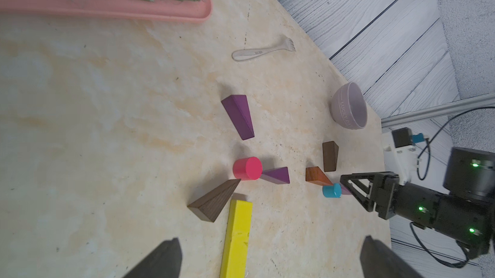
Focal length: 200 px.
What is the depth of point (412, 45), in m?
0.578
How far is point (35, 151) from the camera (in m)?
0.161
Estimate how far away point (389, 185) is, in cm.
32.1
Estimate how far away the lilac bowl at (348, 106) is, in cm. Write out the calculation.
Physical size ≈ 10.4 cm
Opposite edges: (346, 83), (349, 128)
Size in pixels = √((349 − 346)² + (128 − 83)²) = 45 px
Distance from the camera = focal length × physical size ÷ size in pixels = 200 × 10.4 ÷ 45 = 46.2 cm
